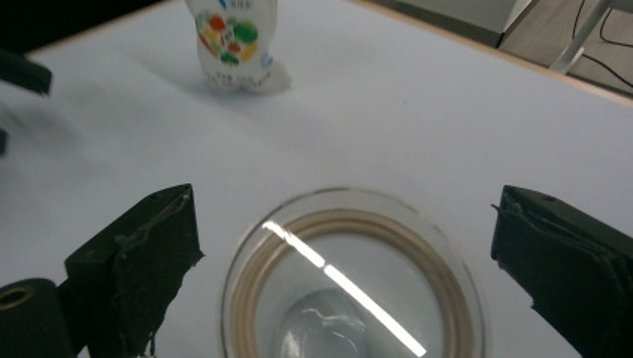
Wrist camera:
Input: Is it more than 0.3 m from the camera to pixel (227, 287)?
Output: No.
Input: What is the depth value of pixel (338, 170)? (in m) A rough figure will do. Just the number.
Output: 0.26
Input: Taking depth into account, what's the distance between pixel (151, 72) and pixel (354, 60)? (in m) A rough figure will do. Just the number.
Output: 0.21
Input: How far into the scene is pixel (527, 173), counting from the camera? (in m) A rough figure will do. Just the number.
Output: 0.25
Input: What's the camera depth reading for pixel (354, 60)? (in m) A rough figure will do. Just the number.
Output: 0.35
